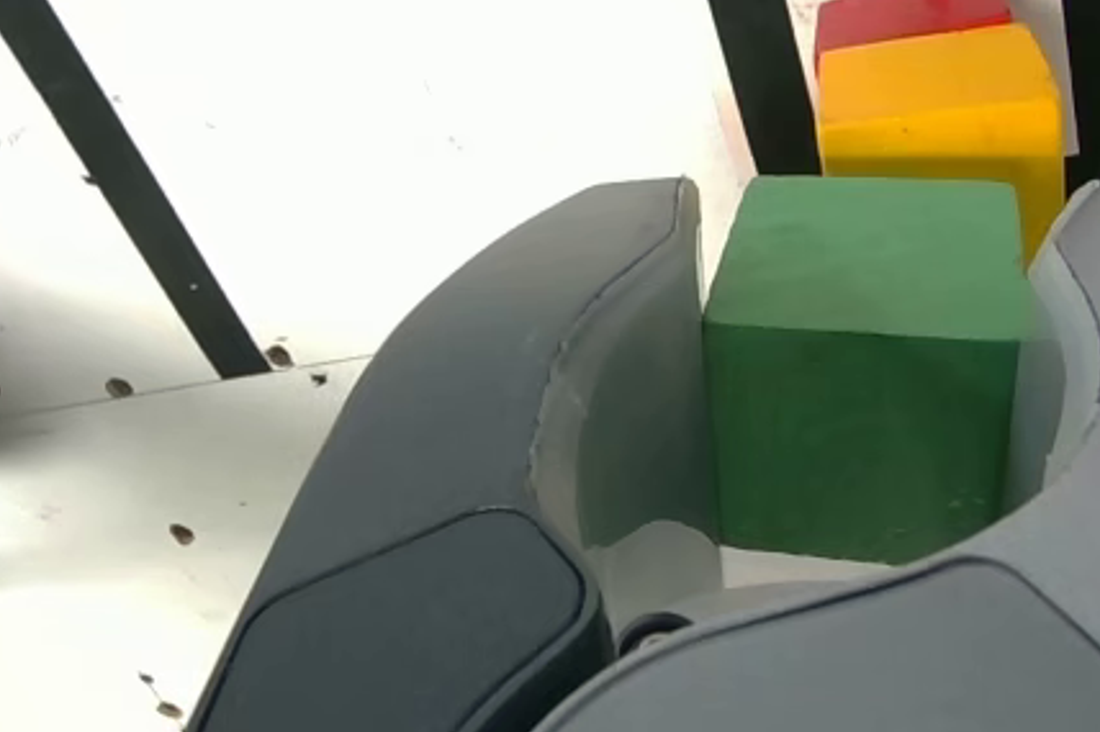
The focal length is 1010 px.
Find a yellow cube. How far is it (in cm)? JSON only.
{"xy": [939, 119], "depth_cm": 16.1}
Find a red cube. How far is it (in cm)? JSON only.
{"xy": [911, 6], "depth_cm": 21.9}
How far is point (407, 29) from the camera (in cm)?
25.5
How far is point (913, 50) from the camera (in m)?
0.19
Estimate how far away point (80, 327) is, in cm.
32.3
